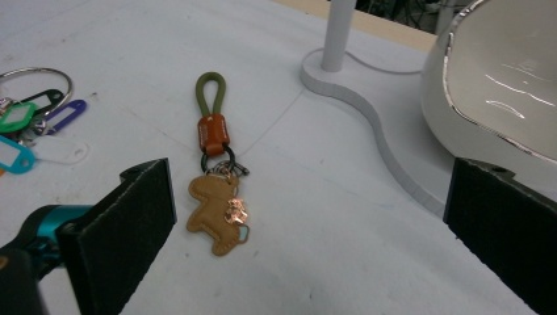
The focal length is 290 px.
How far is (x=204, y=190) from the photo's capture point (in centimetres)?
20.1

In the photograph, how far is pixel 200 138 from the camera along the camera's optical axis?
233mm

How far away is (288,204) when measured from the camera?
0.207m

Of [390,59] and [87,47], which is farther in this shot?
[87,47]

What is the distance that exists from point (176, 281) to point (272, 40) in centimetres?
26.6

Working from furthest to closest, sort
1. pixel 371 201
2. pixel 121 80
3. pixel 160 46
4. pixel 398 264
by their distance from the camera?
pixel 160 46
pixel 121 80
pixel 371 201
pixel 398 264

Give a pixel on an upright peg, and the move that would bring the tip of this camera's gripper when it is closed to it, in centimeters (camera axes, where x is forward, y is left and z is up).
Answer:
(342, 46), offset (14.2, -4.9, 10.8)

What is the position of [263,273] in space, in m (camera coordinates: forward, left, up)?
(0.179, 0.009, -0.073)

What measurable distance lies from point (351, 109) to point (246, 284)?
0.568 ft

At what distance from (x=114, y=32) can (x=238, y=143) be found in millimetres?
233

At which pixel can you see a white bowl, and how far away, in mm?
[499,78], 216 mm

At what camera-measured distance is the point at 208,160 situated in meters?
0.228

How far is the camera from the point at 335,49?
25.6 centimetres

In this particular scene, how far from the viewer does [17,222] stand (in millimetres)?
199

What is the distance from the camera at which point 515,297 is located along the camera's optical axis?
0.171 meters

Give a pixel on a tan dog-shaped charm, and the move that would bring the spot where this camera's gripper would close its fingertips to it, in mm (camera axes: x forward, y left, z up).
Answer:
(214, 197), offset (87, 53, -19)

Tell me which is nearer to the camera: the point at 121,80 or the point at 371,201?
the point at 371,201

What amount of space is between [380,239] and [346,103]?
0.130 metres

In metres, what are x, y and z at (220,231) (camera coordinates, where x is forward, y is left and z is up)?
(0.190, 0.038, -0.049)

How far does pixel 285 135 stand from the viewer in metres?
0.244
